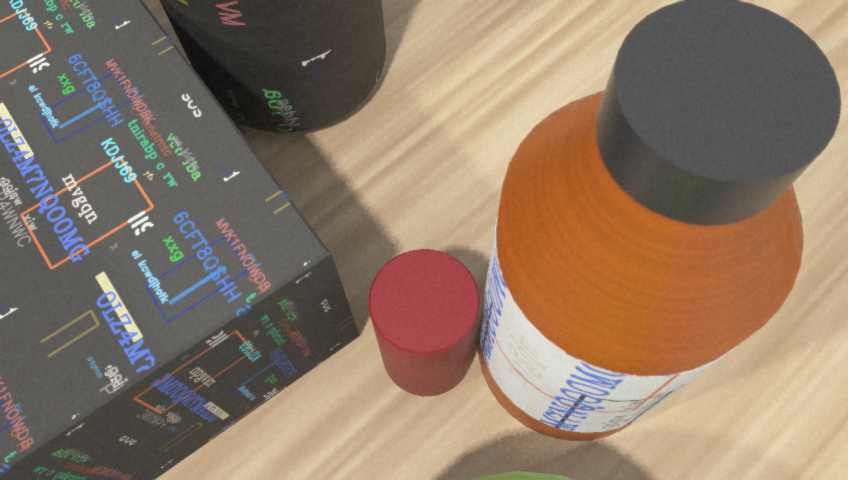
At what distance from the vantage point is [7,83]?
180 millimetres

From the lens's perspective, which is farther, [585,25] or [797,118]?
[585,25]

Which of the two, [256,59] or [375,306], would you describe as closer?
[375,306]

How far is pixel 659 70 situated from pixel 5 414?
138 mm

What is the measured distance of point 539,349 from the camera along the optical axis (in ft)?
0.479

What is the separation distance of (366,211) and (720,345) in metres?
0.134

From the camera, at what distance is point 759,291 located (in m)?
0.120

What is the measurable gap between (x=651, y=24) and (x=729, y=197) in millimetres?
27

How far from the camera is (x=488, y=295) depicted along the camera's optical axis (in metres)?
0.169

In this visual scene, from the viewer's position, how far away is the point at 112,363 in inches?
5.93

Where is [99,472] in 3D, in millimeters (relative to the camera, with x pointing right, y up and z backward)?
(-77, -55, -174)

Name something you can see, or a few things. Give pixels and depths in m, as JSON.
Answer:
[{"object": "cylinder", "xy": [425, 320], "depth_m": 0.172}]

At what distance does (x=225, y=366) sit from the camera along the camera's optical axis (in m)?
0.172

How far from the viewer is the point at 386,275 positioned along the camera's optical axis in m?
0.176

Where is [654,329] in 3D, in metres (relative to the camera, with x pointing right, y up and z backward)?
(0.038, -0.015, -0.120)

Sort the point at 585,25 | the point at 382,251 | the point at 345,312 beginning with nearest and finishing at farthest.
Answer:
1. the point at 345,312
2. the point at 382,251
3. the point at 585,25

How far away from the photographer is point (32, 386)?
0.149 metres
